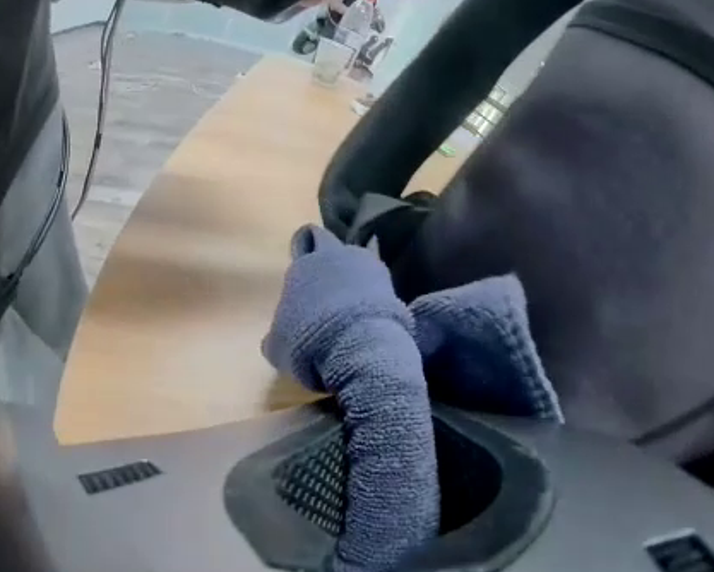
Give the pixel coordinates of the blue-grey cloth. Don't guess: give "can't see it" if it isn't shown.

377,360

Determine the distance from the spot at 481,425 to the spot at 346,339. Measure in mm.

51

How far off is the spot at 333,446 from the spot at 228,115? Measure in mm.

326

